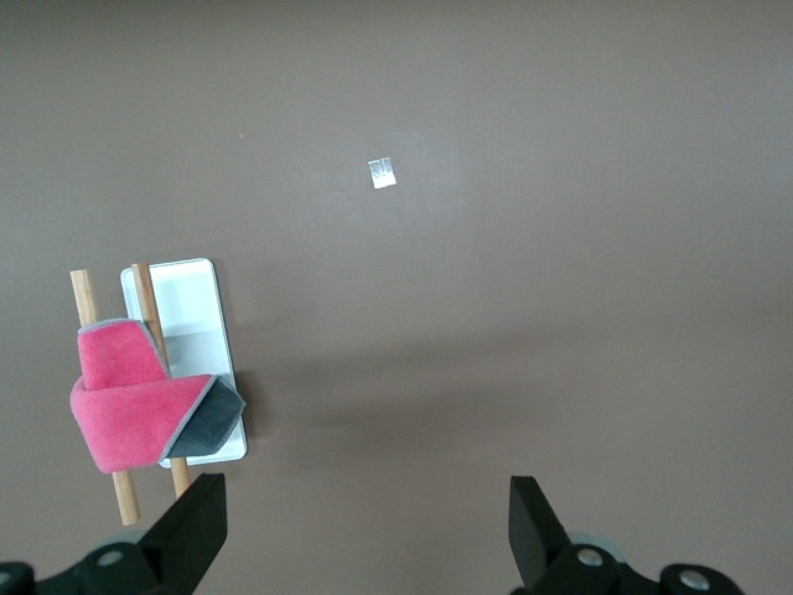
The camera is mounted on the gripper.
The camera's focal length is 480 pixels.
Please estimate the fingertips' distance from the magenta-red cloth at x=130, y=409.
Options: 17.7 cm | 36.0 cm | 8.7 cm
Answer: 36.0 cm
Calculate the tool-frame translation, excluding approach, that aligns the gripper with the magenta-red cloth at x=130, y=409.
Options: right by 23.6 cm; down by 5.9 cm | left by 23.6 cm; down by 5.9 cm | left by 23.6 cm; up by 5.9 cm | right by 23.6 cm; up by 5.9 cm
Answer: left by 23.6 cm; down by 5.9 cm
